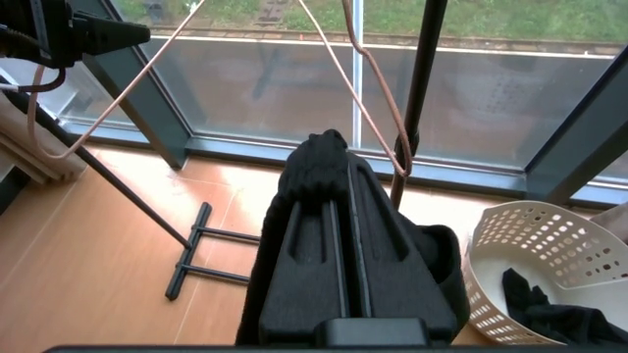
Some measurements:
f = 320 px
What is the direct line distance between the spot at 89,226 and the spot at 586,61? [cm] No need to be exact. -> My estimate is 187 centimetres.
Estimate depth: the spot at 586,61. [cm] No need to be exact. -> The depth is 80 centimetres.
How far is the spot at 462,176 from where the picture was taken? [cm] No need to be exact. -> Around 129 centimetres.
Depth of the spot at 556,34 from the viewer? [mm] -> Maybe 762 millimetres.
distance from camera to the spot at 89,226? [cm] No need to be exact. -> It's 139 centimetres away.
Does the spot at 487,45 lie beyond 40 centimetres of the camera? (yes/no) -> yes
